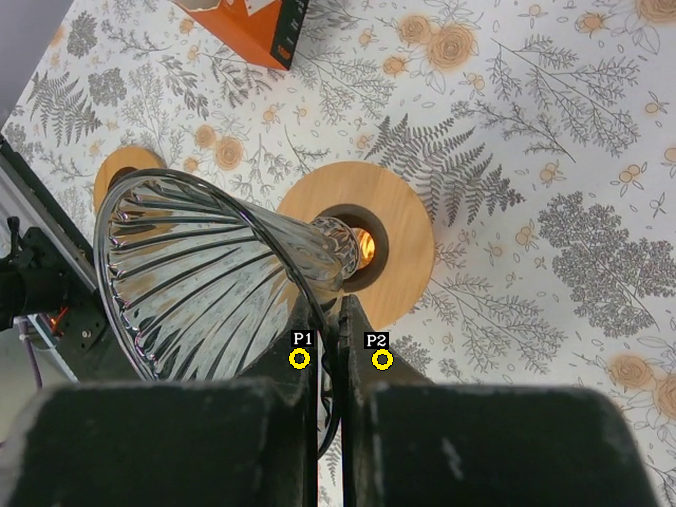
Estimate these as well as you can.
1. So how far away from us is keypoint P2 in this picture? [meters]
0.088
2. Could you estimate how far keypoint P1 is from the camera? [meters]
0.089
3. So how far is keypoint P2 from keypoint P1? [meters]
0.018
